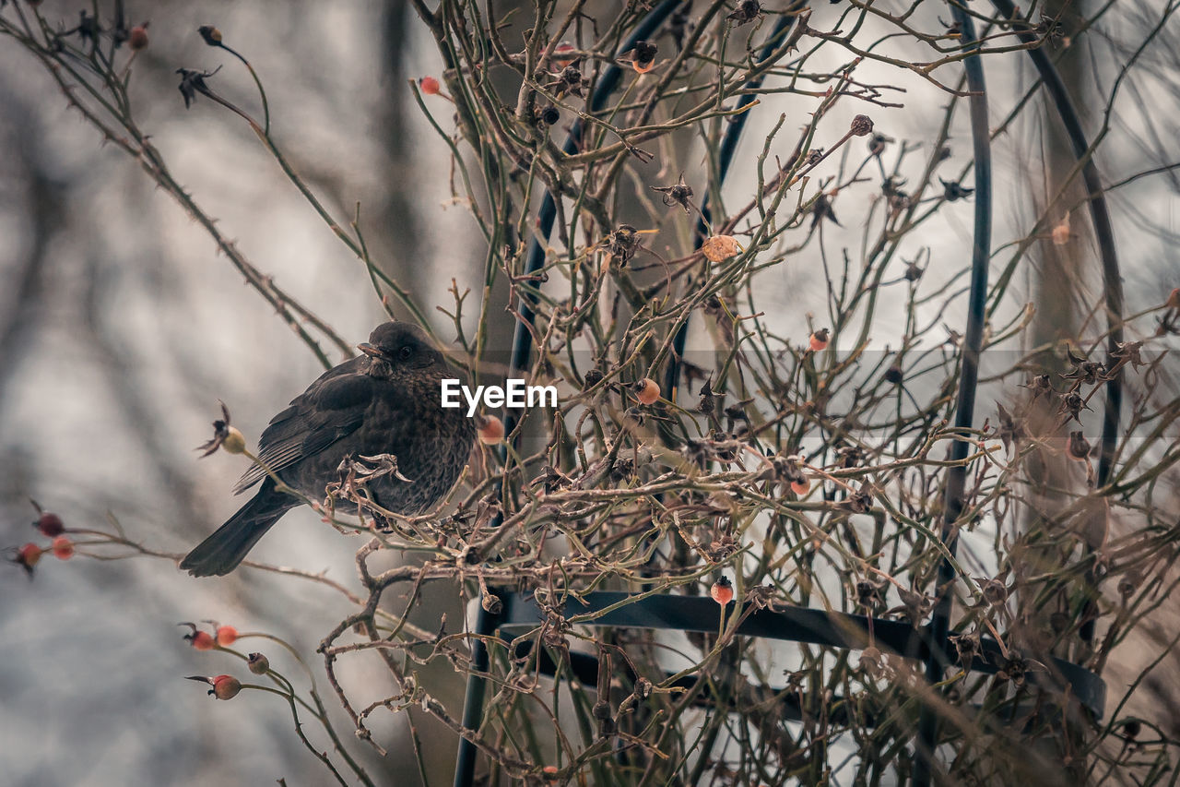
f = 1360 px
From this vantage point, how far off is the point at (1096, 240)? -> approx. 85.2 cm
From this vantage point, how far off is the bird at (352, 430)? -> approx. 85.8 cm
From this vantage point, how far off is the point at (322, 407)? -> approx. 86.4 cm
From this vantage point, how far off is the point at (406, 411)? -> approx. 86.1 cm
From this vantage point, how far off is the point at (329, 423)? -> approx. 85.9 cm
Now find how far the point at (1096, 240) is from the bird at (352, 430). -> approx. 48.1 cm
